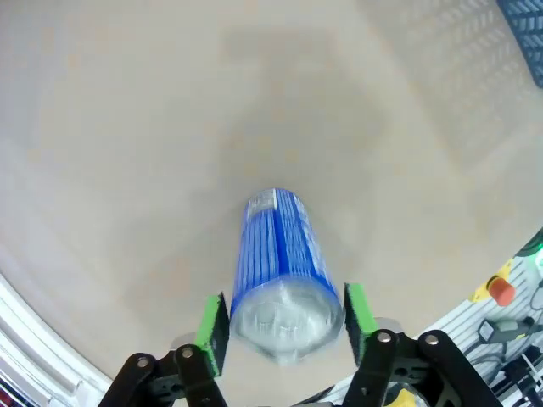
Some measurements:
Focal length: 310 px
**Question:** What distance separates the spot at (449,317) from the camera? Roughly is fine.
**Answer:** ~49cm

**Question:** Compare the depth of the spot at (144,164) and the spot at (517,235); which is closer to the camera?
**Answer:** the spot at (144,164)

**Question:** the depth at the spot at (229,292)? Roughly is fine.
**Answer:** ~28cm

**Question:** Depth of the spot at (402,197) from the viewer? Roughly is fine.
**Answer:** ~25cm

